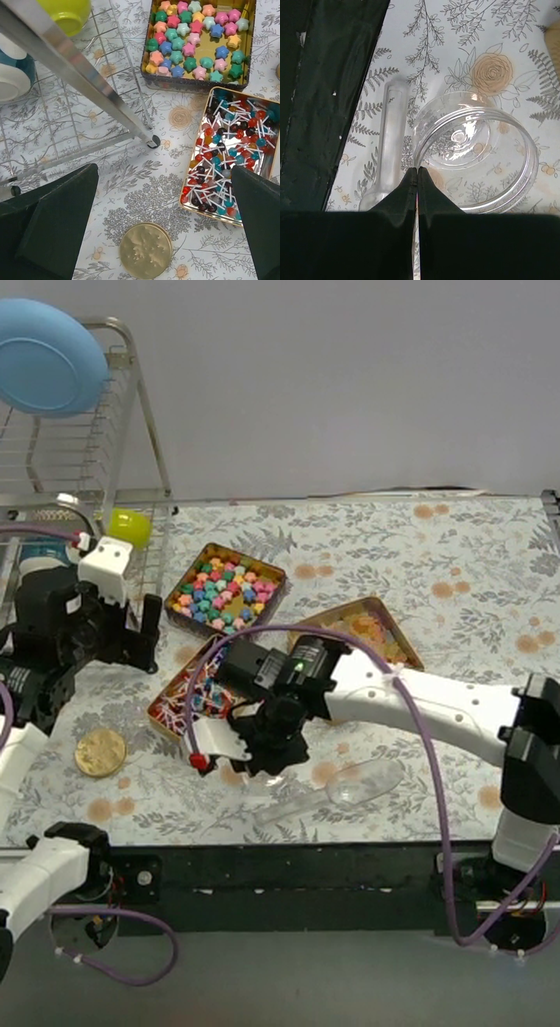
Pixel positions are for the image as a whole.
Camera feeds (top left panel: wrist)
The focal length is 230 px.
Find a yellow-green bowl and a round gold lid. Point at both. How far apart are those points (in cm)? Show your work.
Yellow-green bowl: at (66, 12), depth ≈ 33.2 cm
Round gold lid: at (145, 250), depth ≈ 35.6 cm
Offset in the image plane ≈ 37.8 cm
Depth offset = 35.6 - 33.2 = 2.4 cm
Distance = √(offset in the image plane² + depth offset²) = √(37.8² + 2.4²) = 37.9 cm
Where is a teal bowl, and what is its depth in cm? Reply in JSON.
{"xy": [4, 64], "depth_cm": 31.4}
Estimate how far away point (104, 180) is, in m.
0.39
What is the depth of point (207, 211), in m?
0.37
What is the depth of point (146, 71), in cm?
39.9
